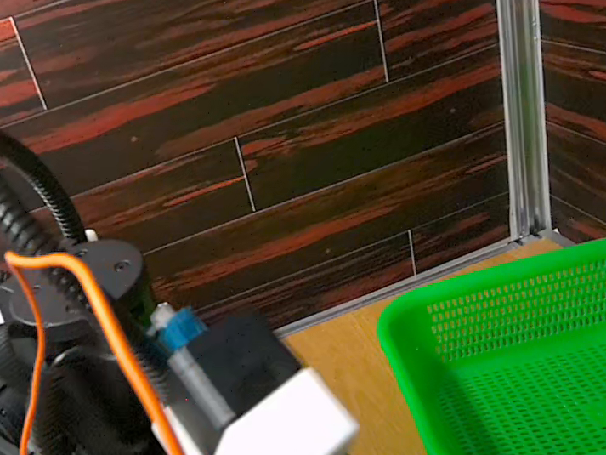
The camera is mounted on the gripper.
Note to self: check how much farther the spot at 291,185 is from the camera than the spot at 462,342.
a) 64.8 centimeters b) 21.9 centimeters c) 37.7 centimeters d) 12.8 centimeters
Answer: d
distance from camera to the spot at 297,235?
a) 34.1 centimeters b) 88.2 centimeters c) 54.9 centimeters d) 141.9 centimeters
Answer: b
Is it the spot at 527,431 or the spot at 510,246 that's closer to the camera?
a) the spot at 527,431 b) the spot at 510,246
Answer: a
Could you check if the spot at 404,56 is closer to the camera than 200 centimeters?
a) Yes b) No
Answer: a
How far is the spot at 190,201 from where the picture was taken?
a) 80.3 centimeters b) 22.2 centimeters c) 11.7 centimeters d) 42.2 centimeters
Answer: a
